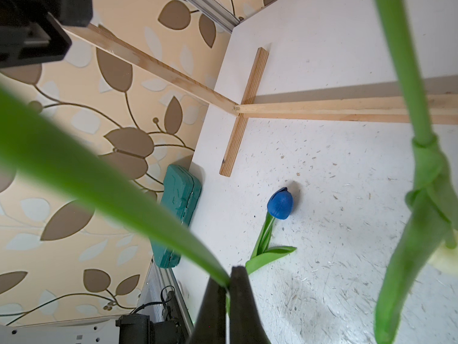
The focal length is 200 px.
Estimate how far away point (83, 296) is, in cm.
66.3
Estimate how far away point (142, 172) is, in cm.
65.2
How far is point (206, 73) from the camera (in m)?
0.673
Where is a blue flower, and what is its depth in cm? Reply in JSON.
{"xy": [280, 203], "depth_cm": 28.2}
